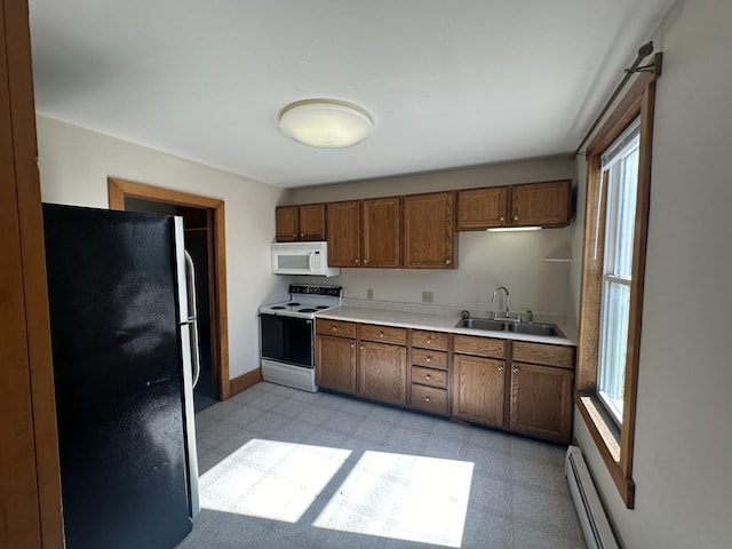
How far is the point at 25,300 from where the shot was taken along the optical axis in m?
0.54

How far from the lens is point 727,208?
802mm

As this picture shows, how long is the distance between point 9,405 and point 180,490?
1.42 m

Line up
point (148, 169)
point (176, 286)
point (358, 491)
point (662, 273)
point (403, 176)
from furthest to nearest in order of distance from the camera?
point (403, 176)
point (148, 169)
point (358, 491)
point (176, 286)
point (662, 273)

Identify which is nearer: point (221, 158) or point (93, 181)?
point (93, 181)

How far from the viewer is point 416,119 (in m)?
1.95

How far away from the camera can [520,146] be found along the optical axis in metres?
2.46

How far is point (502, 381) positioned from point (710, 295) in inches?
72.3

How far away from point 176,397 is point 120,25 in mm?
1605

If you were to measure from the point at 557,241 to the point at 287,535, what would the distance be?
2939 millimetres

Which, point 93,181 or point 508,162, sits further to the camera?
point 508,162

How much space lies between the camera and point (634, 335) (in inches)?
50.0

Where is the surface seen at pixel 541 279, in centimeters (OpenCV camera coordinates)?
(160, 5, 282)

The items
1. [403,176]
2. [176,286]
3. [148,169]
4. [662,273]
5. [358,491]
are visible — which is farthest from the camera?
[403,176]

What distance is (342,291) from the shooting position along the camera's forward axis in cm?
375

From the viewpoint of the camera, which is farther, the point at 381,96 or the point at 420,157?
the point at 420,157

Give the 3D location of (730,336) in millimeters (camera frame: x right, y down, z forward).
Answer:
(912, 156, 773)

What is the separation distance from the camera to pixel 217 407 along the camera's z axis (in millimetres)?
3010

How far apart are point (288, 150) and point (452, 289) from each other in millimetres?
2036

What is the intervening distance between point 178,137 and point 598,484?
3435 mm

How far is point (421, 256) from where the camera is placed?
9.91ft

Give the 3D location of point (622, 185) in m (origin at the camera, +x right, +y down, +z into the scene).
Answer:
(1.49, -0.52, 1.80)

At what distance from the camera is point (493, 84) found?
5.12ft
